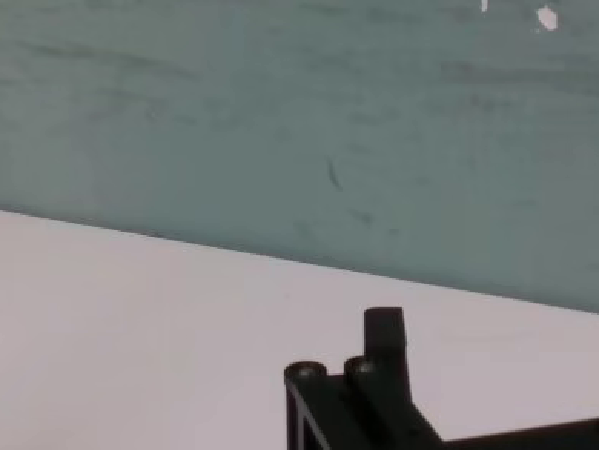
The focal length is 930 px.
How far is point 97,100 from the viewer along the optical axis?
50.7cm

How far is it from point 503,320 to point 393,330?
240mm

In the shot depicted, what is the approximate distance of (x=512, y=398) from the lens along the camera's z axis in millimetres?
335

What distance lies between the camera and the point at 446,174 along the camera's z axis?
0.406 metres

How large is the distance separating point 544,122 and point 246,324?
15.4cm

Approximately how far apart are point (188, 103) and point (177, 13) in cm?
4.6

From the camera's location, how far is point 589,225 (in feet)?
1.239

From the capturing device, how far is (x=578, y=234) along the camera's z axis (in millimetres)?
382

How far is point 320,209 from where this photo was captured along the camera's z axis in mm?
452

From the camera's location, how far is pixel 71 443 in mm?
339

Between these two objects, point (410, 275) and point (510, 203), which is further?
point (410, 275)

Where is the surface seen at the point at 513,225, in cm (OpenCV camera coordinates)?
(9.2, 0.0, 39.7)

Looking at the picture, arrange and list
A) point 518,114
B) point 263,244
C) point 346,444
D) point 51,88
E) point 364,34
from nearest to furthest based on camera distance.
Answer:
1. point 346,444
2. point 518,114
3. point 364,34
4. point 263,244
5. point 51,88

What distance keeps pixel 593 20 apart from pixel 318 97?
0.436 ft

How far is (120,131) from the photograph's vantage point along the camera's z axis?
506 mm

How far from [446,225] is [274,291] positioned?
87 millimetres

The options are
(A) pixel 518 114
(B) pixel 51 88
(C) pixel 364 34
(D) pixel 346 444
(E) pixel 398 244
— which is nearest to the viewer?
(D) pixel 346 444

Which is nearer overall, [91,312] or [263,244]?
[91,312]

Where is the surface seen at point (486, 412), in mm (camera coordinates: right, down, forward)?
(66, 66, 330)

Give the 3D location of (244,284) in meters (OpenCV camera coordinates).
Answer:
(-0.026, 0.029, 0.448)

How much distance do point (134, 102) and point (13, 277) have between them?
0.108 metres

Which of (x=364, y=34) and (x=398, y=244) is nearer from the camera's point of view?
(x=364, y=34)

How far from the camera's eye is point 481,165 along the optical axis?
39.4 centimetres
